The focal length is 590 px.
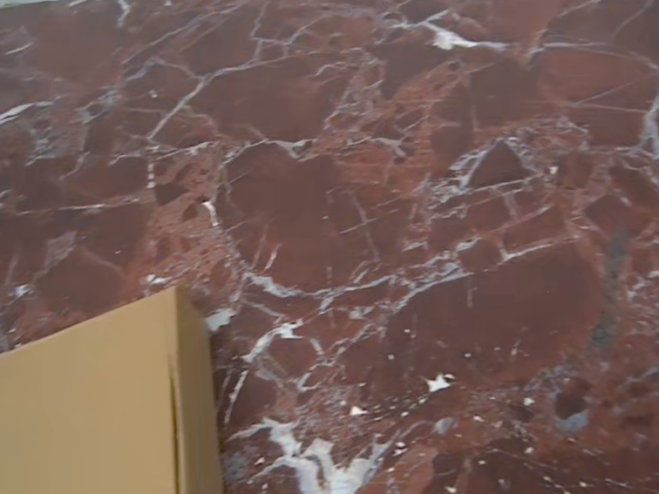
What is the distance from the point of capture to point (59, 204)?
52.2 cm

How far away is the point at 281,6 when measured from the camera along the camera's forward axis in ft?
1.95

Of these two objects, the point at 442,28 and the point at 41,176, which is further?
the point at 41,176

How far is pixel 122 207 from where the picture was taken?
1.640ft

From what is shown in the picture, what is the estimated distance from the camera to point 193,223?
468 mm

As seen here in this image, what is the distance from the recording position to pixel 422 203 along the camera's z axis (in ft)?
1.37

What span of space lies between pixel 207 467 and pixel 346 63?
332 mm

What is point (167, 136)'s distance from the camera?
532 mm

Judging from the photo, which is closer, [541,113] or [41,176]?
[541,113]

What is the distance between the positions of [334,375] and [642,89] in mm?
299

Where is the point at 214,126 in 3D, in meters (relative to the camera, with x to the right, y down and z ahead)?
(-0.099, -0.100, 0.523)

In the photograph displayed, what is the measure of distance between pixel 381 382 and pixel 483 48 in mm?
284

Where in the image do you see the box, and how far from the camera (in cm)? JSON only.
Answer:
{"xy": [64, 450], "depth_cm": 33.5}

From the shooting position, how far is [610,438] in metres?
0.30

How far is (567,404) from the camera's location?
0.32m

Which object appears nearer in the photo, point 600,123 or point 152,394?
point 152,394

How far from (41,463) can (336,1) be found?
0.44 m

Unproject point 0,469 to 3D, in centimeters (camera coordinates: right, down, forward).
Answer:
(-17.4, 11.0, 34.1)
